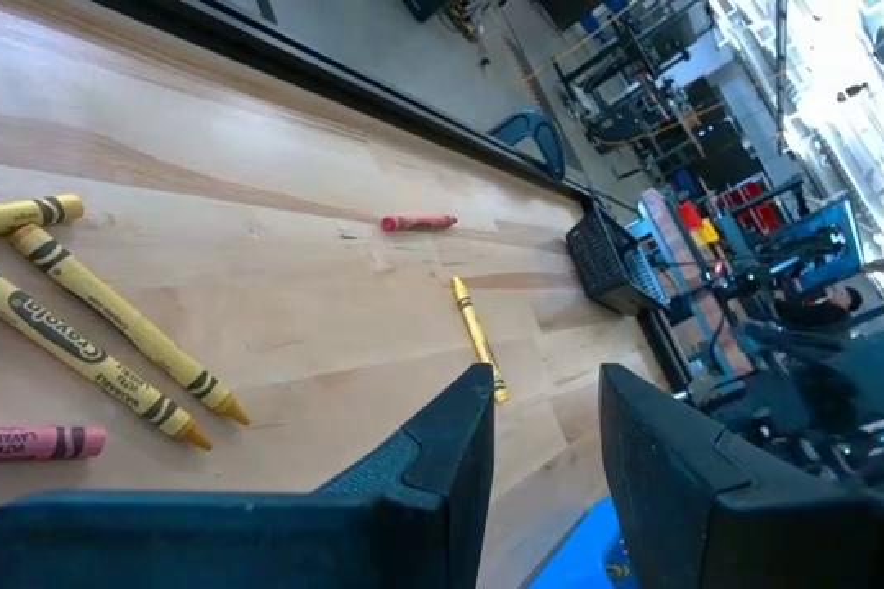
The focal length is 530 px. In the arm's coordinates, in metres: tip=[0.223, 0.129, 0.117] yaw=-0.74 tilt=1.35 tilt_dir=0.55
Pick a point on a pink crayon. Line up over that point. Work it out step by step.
Pink crayon: at (7, 442)
Going straight down, the gripper lands at: (194, 566)
Offset right in the picture ~ -0.063 m
Offset up in the picture ~ 0.009 m
Picture right, in the arm's axes = (cos(yaw), sin(yaw)) = (cos(-0.74), sin(-0.74)) = (0.738, -0.674)
Picture up, in the arm's axes = (-sin(yaw), cos(yaw)) = (0.674, 0.738)
Move = offset right * picture right + offset up * picture up = -0.063 * (0.738, -0.674) + 0.009 * (0.674, 0.738) = (-0.040, 0.049) m
New position = tip + move = (0.223, 0.129) + (-0.040, 0.049) = (0.183, 0.178) m
Length of the move = sqrt((-0.040)**2 + 0.049**2) = 0.063 m
Lined up before the move (within 0.02 m)? 0.063 >= 0.02, so no
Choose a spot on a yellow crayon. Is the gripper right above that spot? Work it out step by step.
Yellow crayon: at (33, 242)
Going straight down, the gripper lands at: (194, 566)
Offset right in the picture ~ -0.093 m
Offset up in the picture ~ 0.065 m
Picture right, in the arm's axes = (cos(yaw), sin(yaw)) = (cos(-0.74), sin(-0.74)) = (0.738, -0.674)
Picture up, in the arm's axes = (-sin(yaw), cos(yaw)) = (0.674, 0.738)
Move = offset right * picture right + offset up * picture up = -0.093 * (0.738, -0.674) + 0.065 * (0.674, 0.738) = (-0.025, 0.111) m
New position = tip + move = (0.223, 0.129) + (-0.025, 0.111) = (0.198, 0.240) m
Length of the move = sqrt((-0.025)**2 + 0.111**2) = 0.114 m
Lined up (within 0.02 m)? 0.114 >= 0.02, so no
